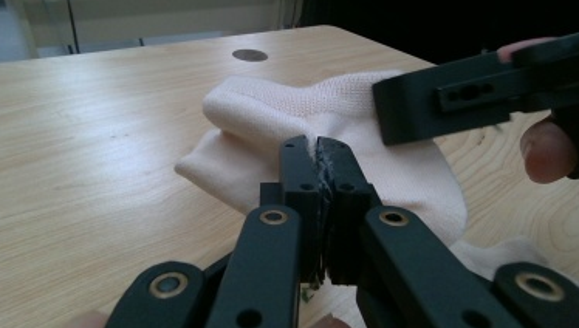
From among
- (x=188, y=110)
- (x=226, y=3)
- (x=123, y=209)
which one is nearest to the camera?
(x=123, y=209)

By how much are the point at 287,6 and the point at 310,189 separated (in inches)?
60.15

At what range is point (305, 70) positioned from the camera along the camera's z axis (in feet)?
1.452

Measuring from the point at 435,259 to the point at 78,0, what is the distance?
1.497 meters

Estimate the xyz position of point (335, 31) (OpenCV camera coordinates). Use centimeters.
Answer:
(8.5, -24.8, 62.9)

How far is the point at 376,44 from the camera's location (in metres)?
0.591

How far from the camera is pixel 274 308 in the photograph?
2.03 inches

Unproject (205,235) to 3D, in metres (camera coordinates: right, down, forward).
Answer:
(-0.050, 0.043, 0.198)

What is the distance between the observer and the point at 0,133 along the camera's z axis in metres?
0.249

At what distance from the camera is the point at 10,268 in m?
0.164

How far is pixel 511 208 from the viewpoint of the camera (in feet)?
0.852

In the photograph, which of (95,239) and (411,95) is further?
(95,239)

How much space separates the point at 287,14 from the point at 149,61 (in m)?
1.200

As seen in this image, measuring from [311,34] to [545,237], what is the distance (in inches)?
18.52

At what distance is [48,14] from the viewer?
117.2cm

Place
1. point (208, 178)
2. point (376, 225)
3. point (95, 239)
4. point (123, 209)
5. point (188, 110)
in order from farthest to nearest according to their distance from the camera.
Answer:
point (188, 110), point (123, 209), point (95, 239), point (208, 178), point (376, 225)

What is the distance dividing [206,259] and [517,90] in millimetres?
160

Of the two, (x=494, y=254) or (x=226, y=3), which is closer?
(x=494, y=254)

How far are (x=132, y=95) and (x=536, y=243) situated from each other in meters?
0.358

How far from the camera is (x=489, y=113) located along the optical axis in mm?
107

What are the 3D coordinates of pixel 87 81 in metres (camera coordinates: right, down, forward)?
(-0.209, -0.086, 0.338)

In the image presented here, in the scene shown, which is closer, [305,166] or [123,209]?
[305,166]

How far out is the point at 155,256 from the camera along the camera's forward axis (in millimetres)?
182
